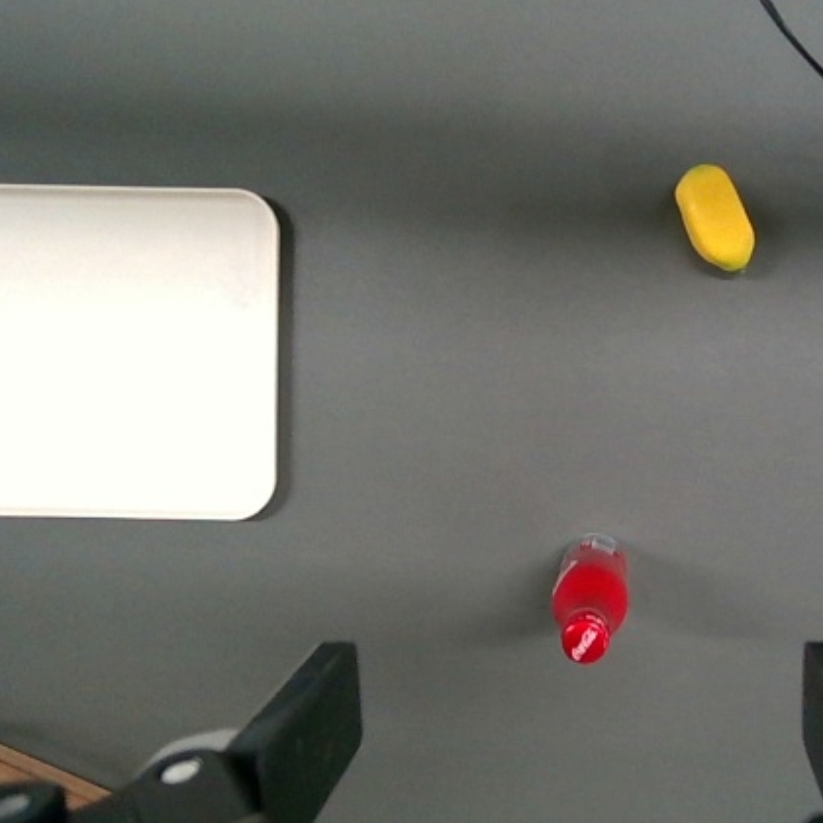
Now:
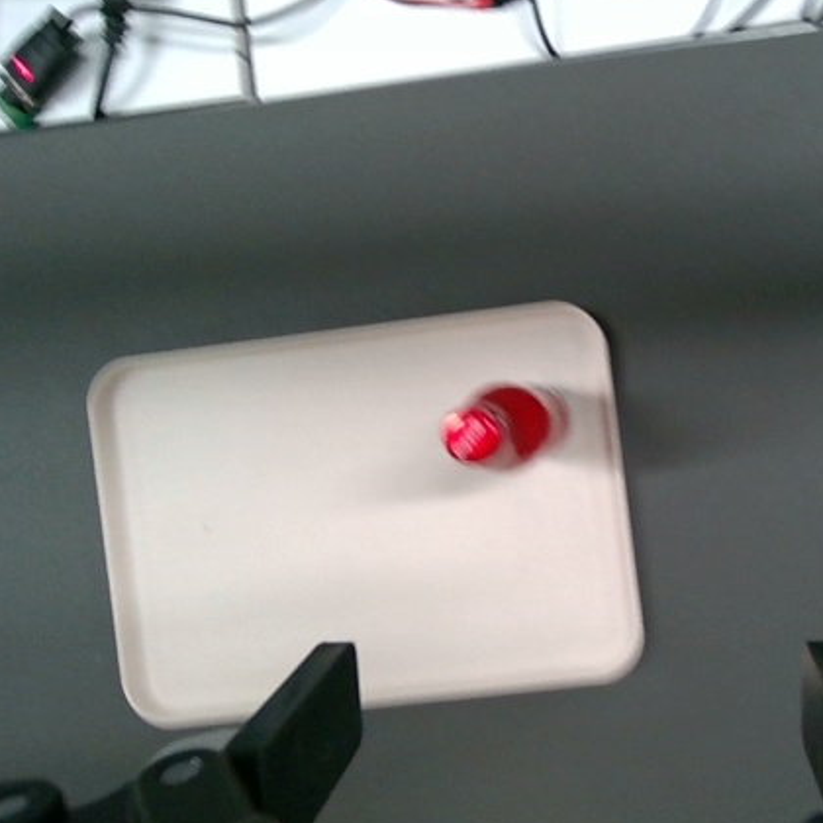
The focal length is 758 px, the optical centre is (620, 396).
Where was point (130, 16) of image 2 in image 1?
out of view
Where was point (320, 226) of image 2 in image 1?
[45, 90]
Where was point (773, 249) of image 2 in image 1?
[438, 170]
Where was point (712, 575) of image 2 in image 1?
[347, 443]
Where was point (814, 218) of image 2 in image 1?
[478, 148]
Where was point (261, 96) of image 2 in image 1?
out of view
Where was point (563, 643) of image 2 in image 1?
[210, 484]
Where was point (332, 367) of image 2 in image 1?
[40, 217]
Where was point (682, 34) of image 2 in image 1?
out of view
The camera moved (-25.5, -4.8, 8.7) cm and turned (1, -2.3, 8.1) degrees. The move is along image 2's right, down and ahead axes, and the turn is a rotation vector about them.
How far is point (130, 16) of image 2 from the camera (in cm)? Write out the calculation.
Same point in image 1: out of view, so can't triangulate
Depth by eye ~ 55.6 cm
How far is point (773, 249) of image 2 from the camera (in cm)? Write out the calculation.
Same point in image 1: (438, 170)
Lens distortion: small
Corrected for the turn = (438, 170) rotated by (-1, 2.3, -8.1) degrees = (442, 212)
Parallax in x = 442 - 773 = -331 px
Pixels from centre = 442 - 620 = -178 px
Depth = (focal length * move right - pixels from centre * move ahead) / parallax = (758 * (-25.5) - (-178) * 8.7) / (-331) = (-19329 - (-1548.6)) / (-331) = -17780.4 / (-331) = 53.7 cm
